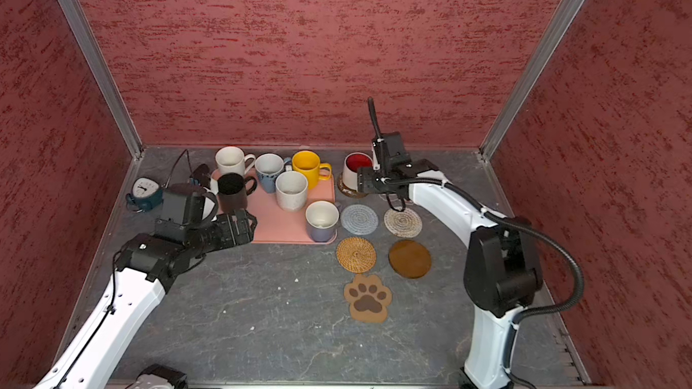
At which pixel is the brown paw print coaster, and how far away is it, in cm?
(368, 299), 90.8 cm
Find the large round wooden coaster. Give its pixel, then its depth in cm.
(409, 258), 98.9 cm
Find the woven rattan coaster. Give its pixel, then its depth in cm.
(355, 254), 98.6 cm
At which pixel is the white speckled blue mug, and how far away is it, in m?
(268, 165), 1.081 m
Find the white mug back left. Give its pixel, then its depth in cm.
(230, 158), 110.6 cm
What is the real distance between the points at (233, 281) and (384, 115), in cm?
67.7
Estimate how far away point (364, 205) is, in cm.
108.1
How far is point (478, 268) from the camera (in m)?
0.541
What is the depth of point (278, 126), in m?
1.198
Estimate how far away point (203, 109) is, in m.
1.150
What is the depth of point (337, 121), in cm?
118.1
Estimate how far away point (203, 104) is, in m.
1.137
